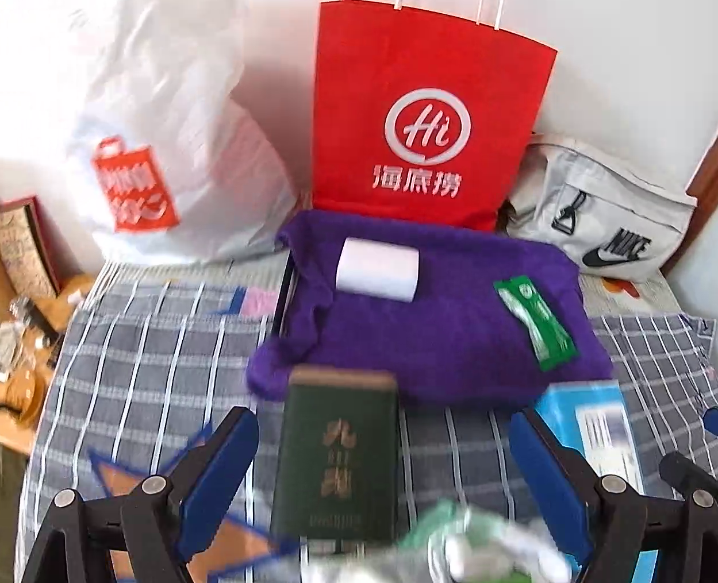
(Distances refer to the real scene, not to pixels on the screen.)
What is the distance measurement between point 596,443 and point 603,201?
308mm

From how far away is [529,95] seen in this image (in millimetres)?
285

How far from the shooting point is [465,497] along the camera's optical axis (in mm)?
246

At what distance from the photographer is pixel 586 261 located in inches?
16.51

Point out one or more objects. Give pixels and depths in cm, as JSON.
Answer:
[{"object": "green packet", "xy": [534, 319], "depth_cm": 36.7}, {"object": "purple towel", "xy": [430, 331], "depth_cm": 34.7}, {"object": "dark green box", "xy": [338, 468], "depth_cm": 20.2}, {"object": "white block", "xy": [379, 267], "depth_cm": 35.8}, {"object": "grey Nike pouch", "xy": [603, 221], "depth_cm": 37.8}, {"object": "white plastic bag", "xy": [172, 135], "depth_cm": 23.4}]

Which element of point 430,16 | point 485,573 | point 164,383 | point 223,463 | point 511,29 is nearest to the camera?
point 223,463

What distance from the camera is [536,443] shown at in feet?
0.277

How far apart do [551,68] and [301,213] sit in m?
0.313

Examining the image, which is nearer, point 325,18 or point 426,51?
point 325,18

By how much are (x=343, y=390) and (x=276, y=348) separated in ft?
0.247

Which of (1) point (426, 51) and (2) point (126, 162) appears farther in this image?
(1) point (426, 51)

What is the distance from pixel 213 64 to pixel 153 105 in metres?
0.055

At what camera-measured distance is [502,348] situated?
0.341m

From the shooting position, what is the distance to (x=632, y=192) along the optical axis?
35.9cm

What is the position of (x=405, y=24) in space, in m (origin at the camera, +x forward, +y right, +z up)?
(0.244, 0.035, 0.237)

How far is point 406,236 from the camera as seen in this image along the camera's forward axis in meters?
0.408

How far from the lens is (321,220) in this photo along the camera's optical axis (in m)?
0.397

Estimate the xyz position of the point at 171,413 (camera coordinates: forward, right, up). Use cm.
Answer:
(26.9, -16.9, -10.4)
